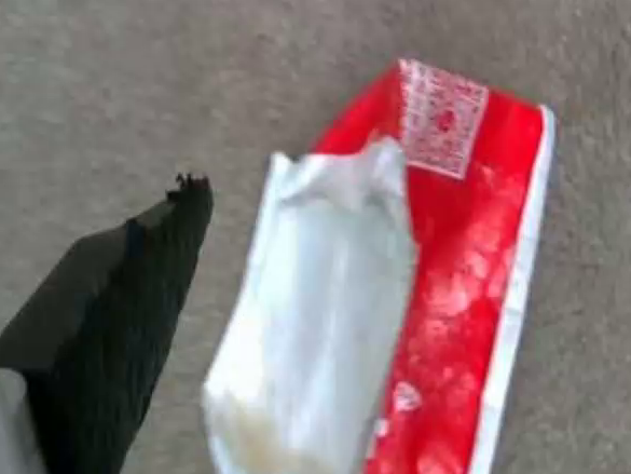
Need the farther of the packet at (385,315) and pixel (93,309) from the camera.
the packet at (385,315)

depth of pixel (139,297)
~9.7 cm

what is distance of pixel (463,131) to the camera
~18.0 cm

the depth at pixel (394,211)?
~16.8 cm

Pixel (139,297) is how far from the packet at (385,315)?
~8.9 cm

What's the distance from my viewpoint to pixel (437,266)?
~18.3 cm

